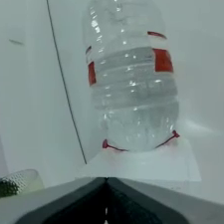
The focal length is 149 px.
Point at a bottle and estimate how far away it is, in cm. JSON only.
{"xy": [130, 71], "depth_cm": 33.9}
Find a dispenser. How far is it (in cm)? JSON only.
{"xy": [136, 166], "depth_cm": 34.3}
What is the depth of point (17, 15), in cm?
75.8
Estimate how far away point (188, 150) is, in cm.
38.3
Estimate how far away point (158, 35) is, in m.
0.355
